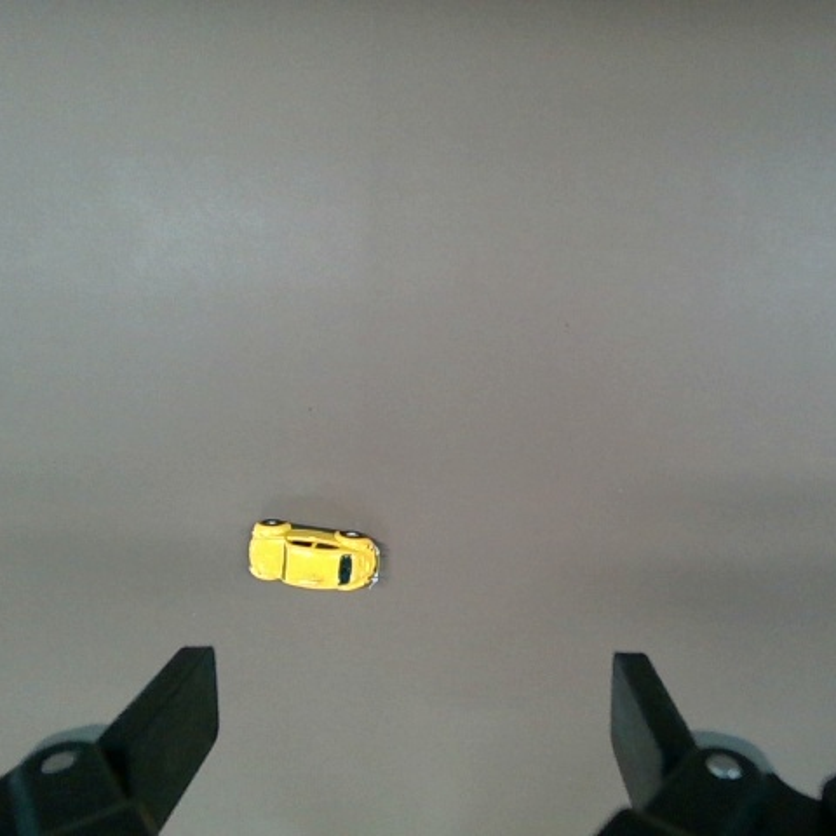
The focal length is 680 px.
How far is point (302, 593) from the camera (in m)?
0.573
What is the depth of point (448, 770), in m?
0.590
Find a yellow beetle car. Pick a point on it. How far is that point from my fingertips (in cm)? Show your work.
Where the fingertips would meet: pixel (419, 666), depth ≈ 16.4 cm
Yellow beetle car: pixel (310, 558), depth ≈ 53.3 cm
Forward = object depth - fingertip depth = 53.3 - 16.4 = 36.9 cm
Right of the fingertips ≈ -11.0 cm
Down from the fingertips ≈ 4.9 cm
Total distance = sqrt(forward^2 + right^2 + down^2) = sqrt(36.9^2 + (-11.0)^2 + 4.9^2) = 38.8 cm
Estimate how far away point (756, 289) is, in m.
0.516
